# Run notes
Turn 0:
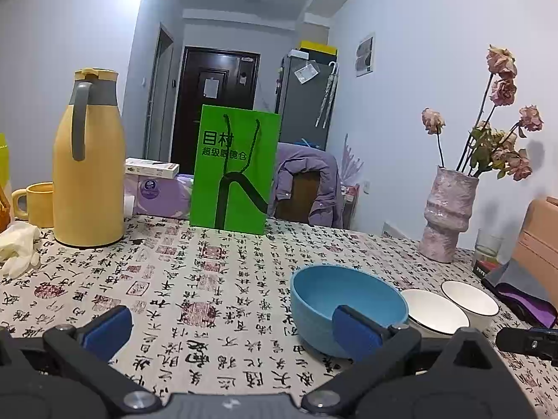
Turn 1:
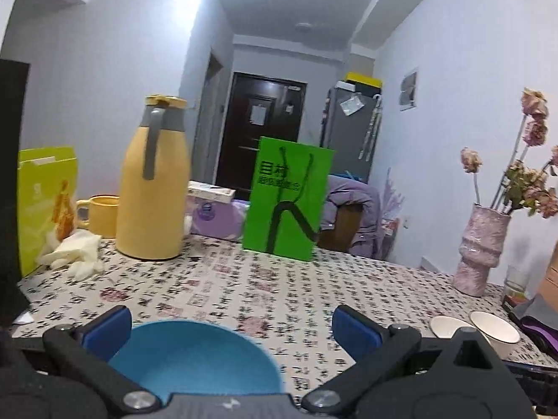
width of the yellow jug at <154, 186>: 134 mm
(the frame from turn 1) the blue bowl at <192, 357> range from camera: 295 mm
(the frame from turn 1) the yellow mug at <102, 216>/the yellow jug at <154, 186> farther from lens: the yellow mug
